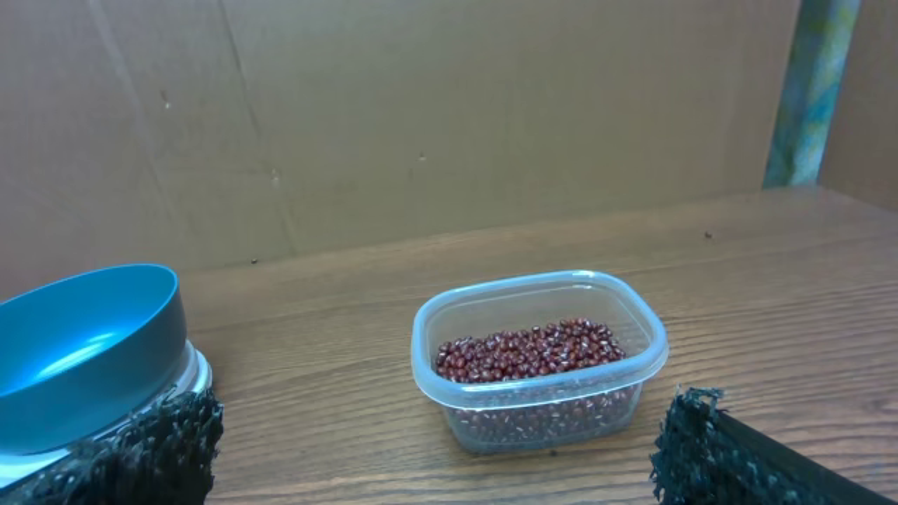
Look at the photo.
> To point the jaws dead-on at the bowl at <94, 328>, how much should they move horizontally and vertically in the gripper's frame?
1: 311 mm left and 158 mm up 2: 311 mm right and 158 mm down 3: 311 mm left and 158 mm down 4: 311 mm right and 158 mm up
3
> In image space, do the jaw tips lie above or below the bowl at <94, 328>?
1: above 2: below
2
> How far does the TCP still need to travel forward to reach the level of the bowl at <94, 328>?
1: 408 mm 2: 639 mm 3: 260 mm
3
